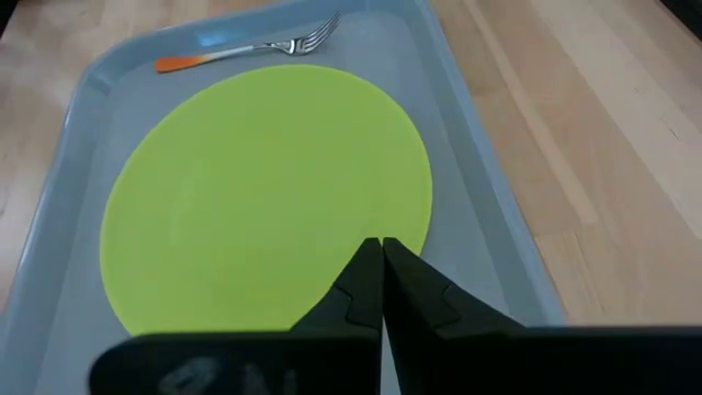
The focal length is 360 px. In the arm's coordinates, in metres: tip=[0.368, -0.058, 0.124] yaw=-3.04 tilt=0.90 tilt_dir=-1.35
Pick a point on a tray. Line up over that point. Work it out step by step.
Tray: pixel (472, 131)
Going straight down, the gripper lands at: (399, 331)
Gap right in the picture ≈ 0.064 m
Gap up in the picture ≈ 0.136 m
Picture right, in the arm's axes = (cos(yaw), sin(yaw)) = (cos(-3.04), sin(-3.04)) = (-0.995, -0.101)
Picture up, in the arm's axes = (-sin(yaw), cos(yaw)) = (0.101, -0.995)
Move = gap right × picture right + gap up × picture up = 0.064 × (-0.995, -0.101) + 0.136 × (0.101, -0.995) = (-0.050, -0.142) m
Goal = tip + move = (0.368, -0.058) + (-0.050, -0.142) = (0.318, -0.200) m
Distance to move = √((-0.050)² + (-0.142)²) = 0.151 m
Lined up to begin with (within 0.02 m)? 0.151 ≥ 0.02, so no
